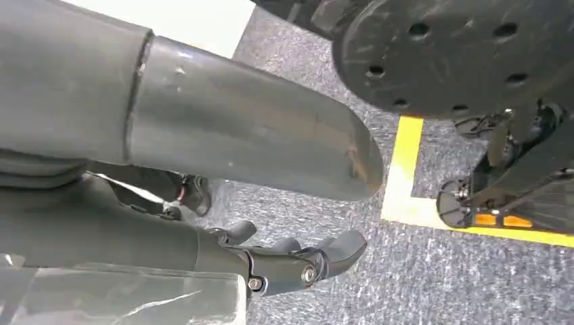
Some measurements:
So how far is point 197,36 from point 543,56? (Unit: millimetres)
roughly 1742 mm
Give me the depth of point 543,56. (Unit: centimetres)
That's 13.8 cm.
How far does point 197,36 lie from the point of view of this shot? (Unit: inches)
I'd estimate 63.9 in.
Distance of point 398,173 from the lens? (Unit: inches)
Around 32.0 in.
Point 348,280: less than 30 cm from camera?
No
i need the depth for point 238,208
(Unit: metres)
Somewhere near 1.193 m.
